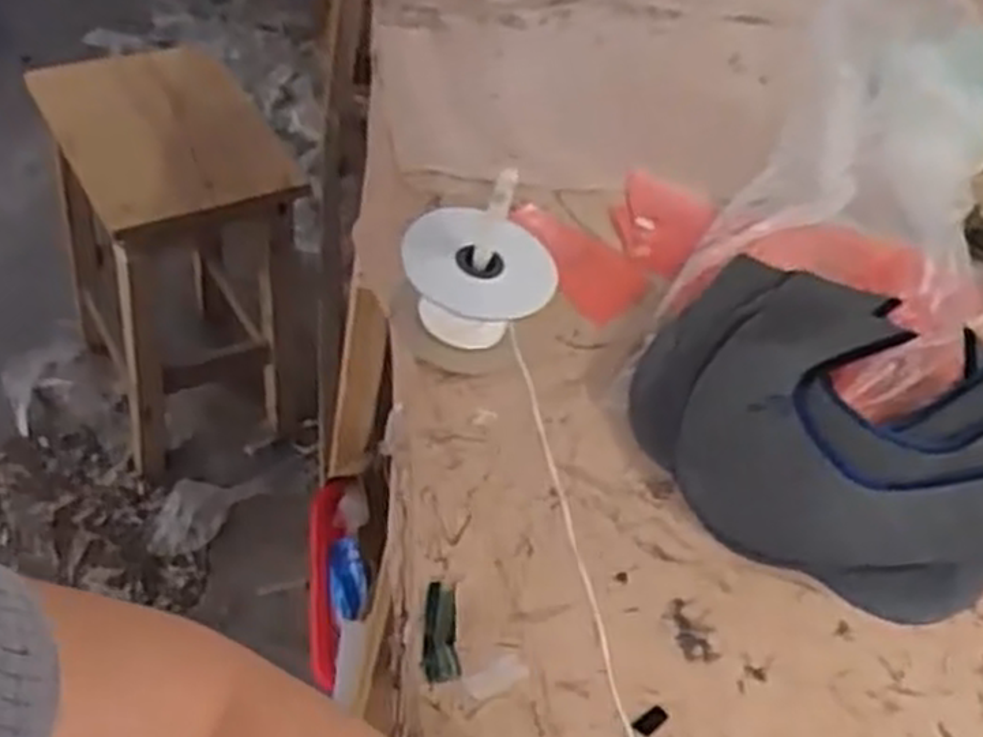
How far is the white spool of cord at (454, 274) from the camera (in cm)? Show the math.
Endpoints: (403, 267), (556, 268)
True size ≈ 9.4 cm
Size in the image = sqrt((556 - 403)^2 + (268 - 267)^2) = 153 px
Focal length ≈ 1060 px
Distance = focal length * true size / size in the image = 1060 * 9.4 / 153 = 65.1 cm
